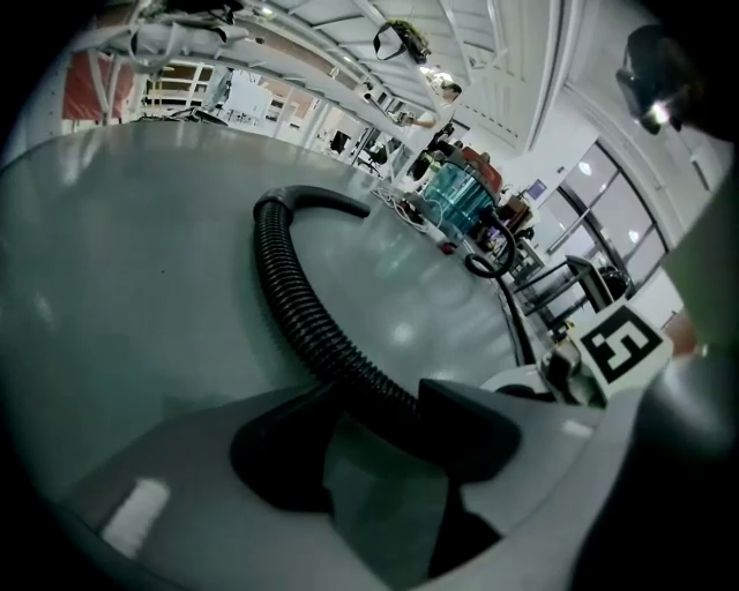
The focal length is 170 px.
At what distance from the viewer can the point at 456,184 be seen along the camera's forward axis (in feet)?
2.013

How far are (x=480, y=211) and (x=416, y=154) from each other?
0.930 meters

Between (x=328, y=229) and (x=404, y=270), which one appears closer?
(x=328, y=229)

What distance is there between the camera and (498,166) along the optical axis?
2.897 m

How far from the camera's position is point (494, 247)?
3.417 metres

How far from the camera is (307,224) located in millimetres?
308

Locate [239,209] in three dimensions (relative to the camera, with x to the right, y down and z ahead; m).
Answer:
(-0.220, -0.138, 0.227)

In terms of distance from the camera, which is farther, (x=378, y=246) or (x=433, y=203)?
(x=433, y=203)

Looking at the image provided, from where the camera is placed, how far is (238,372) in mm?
118

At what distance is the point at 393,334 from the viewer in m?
0.260

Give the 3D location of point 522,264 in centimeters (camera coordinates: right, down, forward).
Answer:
(346.9, -65.5, 326.3)

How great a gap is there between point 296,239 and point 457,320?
39.3 cm

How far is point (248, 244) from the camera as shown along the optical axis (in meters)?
0.202

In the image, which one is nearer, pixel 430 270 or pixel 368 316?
pixel 368 316

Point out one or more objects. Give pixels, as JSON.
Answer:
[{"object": "smooth black nozzle", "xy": [329, 200]}, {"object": "black ribbed vacuum hose", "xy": [283, 289]}]

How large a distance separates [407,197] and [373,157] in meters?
4.227

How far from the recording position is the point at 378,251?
0.402 meters

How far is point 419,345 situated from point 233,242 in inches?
12.44
